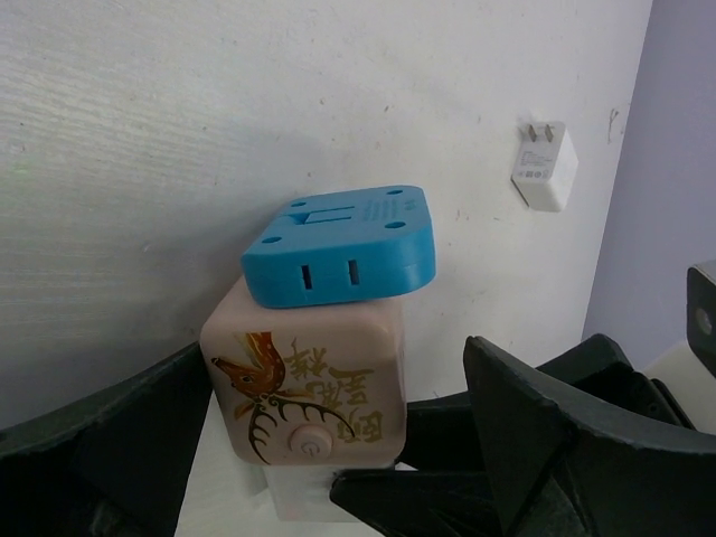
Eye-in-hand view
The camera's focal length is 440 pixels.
### If a cursor that belongs on the plug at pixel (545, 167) sat on the beige socket cube at pixel (307, 379) instead, which way would it be off, left or right? Format: JSON
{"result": "left"}

### Which side, left or right, should the arm veer to avoid clipping the plug? Format: JSON
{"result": "left"}

### If you crop this photo from the top edge downward, is the beige socket cube at pixel (307, 379) the last of the two to be cut away, compared with the blue adapter? Format: JSON
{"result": "yes"}

### For a loop over y counting up from 0 in top-left-origin pixel coordinates, which is reached first, the beige socket cube at pixel (307, 379) or the plug? Format: JSON
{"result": "the plug"}

### Suppose the plug and the blue adapter were aligned directly in front of the lens, one behind the other. Which would be hidden, the plug or the blue adapter? Format: JSON
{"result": "the plug"}

### If this photo were converted to a disparity image with closer points shown lighter, which would be lighter, the plug or the beige socket cube at pixel (307, 379)? Format: JSON
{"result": "the beige socket cube"}

